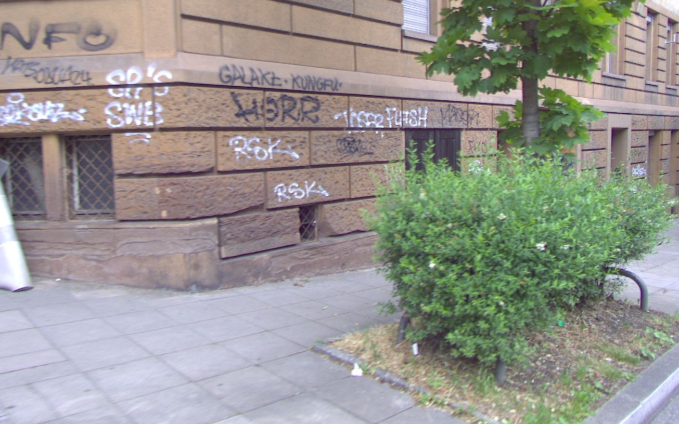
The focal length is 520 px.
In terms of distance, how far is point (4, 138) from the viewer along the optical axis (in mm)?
5167

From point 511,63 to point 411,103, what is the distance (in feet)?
11.9

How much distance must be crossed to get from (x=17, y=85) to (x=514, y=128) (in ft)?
15.8

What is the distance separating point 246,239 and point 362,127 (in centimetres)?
233

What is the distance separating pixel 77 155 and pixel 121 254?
1197mm

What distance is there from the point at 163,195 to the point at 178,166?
1.06 feet

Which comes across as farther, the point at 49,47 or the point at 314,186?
the point at 314,186

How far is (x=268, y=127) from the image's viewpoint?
581 cm

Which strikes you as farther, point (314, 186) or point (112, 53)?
point (314, 186)

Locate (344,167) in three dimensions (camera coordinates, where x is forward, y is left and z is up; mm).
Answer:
(6703, -57, 555)

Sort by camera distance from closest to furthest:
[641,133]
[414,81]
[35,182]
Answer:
[35,182]
[414,81]
[641,133]

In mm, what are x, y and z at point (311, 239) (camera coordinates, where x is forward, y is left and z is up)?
(6493, 355, -336)

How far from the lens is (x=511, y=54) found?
3942 millimetres

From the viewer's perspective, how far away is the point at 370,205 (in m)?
3.73

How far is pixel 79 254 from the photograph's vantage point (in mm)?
5084

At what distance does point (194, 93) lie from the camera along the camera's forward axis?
500 cm

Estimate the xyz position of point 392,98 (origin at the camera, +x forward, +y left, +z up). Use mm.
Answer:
(7323, -731, 1542)

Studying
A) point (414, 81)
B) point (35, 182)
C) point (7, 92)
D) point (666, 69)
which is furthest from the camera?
point (666, 69)

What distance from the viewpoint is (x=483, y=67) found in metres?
4.41

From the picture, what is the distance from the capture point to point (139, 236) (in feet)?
16.6

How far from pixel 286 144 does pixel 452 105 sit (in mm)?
3532

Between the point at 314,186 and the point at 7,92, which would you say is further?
the point at 314,186

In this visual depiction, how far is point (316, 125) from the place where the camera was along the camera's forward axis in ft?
20.9
